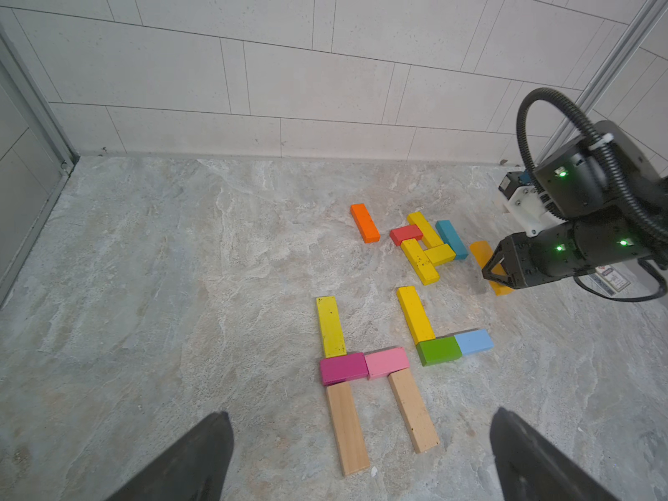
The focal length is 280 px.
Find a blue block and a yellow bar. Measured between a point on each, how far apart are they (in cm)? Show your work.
Blue block: pixel (448, 234), depth ~ 55.3 cm
Yellow bar: pixel (325, 303), depth ~ 40.4 cm
Offset across the image ~ 24.7 cm
Depth offset = 55.3 - 40.4 = 14.9 cm
Total distance = sqrt(offset across the image**2 + depth offset**2) = sqrt(24.7**2 + 14.9**2) = 28.8 cm
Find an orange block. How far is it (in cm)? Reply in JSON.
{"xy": [367, 228], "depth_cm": 51.6}
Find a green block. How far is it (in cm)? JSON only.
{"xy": [437, 350], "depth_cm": 39.4}
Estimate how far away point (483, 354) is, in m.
0.417
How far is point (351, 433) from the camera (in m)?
0.316
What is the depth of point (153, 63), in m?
0.460
